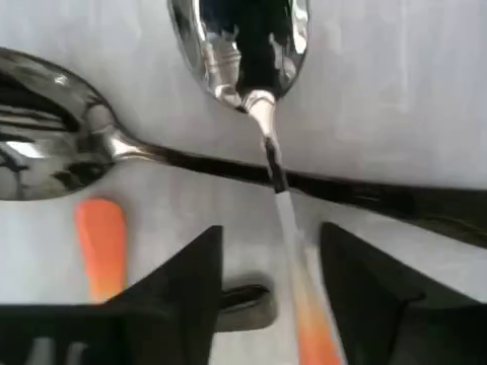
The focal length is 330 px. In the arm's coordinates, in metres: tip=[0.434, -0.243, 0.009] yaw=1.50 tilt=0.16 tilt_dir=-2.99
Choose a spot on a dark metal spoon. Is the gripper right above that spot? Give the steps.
Dark metal spoon: at (214, 163)
Spot straight below the gripper: (266, 235)
Gap right in the image ~ -0.017 m
Gap up in the image ~ 0.025 m
Image right, in the arm's axes = (cos(yaw), sin(yaw)) = (cos(1.50), sin(1.50)) = (0.071, 0.997)
Image up, in the arm's axes = (-sin(yaw), cos(yaw)) = (-0.997, 0.071)
Move = gap right * image right + gap up * image up = -0.017 * (0.071, 0.997) + 0.025 * (-0.997, 0.071) = (-0.026, -0.015) m
New position = tip + move = (0.434, -0.243) + (-0.026, -0.015) = (0.408, -0.258) m
Distance to move = sqrt((-0.026)**2 + (-0.015)**2) = 0.030 m
Lined up (within 0.02 m)? 0.030 >= 0.02, so no
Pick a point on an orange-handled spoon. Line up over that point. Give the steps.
Orange-handled spoon: at (286, 217)
Spot straight below the gripper: (266, 235)
Gap right in the image ~ 0.006 m
Gap up in the image ~ 0.008 m
Image right, in the arm's axes = (cos(yaw), sin(yaw)) = (cos(1.50), sin(1.50)) = (0.071, 0.997)
Image up, in the arm's axes = (-sin(yaw), cos(yaw)) = (-0.997, 0.071)
Move = gap right * image right + gap up * image up = 0.006 * (0.071, 0.997) + 0.008 * (-0.997, 0.071) = (-0.008, 0.007) m
New position = tip + move = (0.434, -0.243) + (-0.008, 0.007) = (0.426, -0.236) m
Distance to move = sqrt((-0.008)**2 + 0.007**2) = 0.011 m
Lined up already (within 0.02 m)? 0.011 < 0.02, so yes
